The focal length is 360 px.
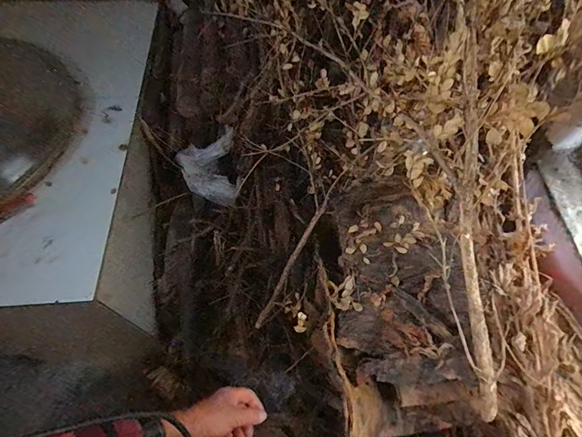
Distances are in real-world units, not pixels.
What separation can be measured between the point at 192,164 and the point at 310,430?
2.592 feet

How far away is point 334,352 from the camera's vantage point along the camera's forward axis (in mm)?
546

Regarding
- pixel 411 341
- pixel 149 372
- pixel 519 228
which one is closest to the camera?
pixel 519 228

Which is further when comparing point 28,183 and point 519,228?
point 28,183

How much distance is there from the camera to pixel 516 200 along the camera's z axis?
0.482m

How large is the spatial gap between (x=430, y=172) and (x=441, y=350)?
0.255m

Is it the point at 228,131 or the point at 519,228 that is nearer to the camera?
the point at 519,228

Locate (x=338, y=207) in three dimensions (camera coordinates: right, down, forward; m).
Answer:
(0.089, -0.020, 0.673)

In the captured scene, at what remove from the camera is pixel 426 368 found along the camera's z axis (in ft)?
1.678

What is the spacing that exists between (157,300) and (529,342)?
2.977 feet

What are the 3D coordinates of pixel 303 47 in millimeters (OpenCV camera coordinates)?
(25, -349, 737)

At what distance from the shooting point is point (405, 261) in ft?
1.988

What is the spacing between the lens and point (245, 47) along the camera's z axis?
834 millimetres

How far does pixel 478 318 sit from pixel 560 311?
22.9 centimetres

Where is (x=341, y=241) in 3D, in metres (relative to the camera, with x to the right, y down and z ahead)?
(0.091, 0.042, 0.653)

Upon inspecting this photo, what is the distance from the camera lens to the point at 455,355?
1.674ft

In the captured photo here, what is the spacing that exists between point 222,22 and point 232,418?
785mm

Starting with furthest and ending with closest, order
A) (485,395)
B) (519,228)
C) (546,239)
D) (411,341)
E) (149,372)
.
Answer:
(149,372) → (546,239) → (411,341) → (519,228) → (485,395)

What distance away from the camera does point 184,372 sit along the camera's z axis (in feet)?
3.297

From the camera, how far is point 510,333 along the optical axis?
459 mm

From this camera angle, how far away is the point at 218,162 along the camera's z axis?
3.088 feet

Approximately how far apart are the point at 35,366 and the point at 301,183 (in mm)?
751

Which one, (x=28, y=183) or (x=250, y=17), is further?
(x=28, y=183)
